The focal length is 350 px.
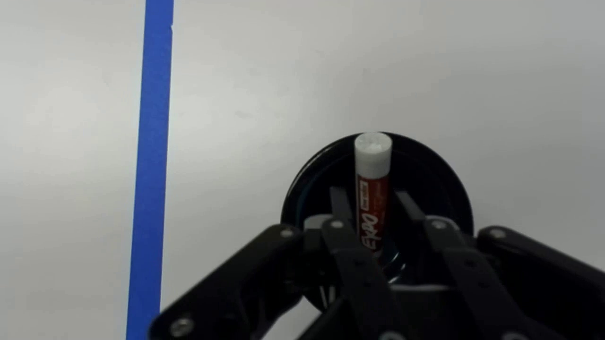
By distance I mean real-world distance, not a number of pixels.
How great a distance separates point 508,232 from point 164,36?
0.29 m

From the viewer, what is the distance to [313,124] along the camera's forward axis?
0.28 metres

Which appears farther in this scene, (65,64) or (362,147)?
(65,64)

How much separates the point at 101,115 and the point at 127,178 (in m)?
0.06

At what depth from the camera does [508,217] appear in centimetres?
27.7

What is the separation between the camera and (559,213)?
278 millimetres

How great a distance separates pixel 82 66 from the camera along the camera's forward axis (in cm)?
28.6

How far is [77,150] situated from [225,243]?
0.14m

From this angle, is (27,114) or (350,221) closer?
(350,221)

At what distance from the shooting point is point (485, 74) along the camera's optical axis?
11.50 inches

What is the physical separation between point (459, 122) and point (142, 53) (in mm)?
269

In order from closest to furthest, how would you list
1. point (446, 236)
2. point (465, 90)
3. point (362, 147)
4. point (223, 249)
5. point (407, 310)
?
point (407, 310)
point (446, 236)
point (362, 147)
point (223, 249)
point (465, 90)

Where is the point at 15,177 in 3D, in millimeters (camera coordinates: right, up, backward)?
(-228, -5, -274)

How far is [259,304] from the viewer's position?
0.333 ft

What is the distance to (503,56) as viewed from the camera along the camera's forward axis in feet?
0.97

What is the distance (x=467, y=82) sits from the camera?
0.29 metres

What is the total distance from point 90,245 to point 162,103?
0.12m

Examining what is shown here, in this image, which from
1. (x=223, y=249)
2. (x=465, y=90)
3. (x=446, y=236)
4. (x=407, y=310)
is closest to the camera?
(x=407, y=310)

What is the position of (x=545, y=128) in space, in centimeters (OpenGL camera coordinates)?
(19.8, 3.5, -28.7)

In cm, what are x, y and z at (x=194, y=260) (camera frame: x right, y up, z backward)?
(-8.4, -6.8, -26.6)

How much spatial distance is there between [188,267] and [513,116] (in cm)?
28.8

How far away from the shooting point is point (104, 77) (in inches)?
11.23

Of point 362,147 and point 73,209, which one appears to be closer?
point 362,147
